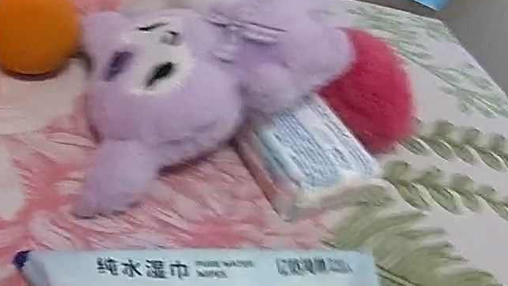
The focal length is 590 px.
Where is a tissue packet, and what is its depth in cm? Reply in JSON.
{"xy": [312, 157], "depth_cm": 22.1}
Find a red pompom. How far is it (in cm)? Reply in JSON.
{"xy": [379, 92], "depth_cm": 24.8}
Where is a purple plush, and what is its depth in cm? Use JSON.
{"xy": [186, 83], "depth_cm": 20.4}
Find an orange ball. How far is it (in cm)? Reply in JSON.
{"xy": [34, 29], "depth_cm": 22.9}
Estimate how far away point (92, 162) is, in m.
0.20
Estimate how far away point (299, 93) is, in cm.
21.2
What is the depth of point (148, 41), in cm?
21.9
